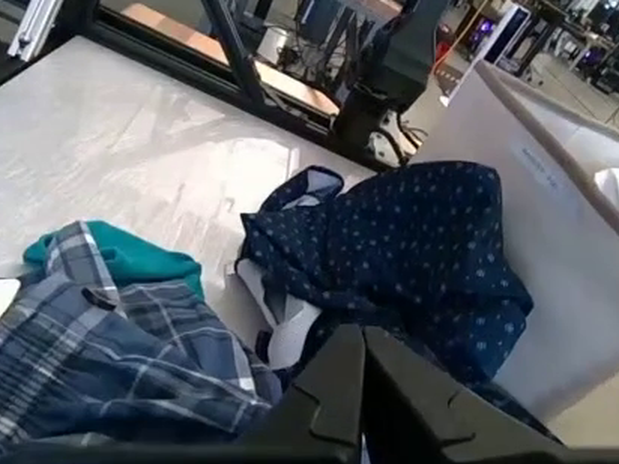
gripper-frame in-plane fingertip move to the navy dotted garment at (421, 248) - 62 millimetres to the right, 47 millimetres down
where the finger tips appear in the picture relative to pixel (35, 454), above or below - above
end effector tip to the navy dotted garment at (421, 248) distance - 238 millimetres
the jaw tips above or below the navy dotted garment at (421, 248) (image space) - below
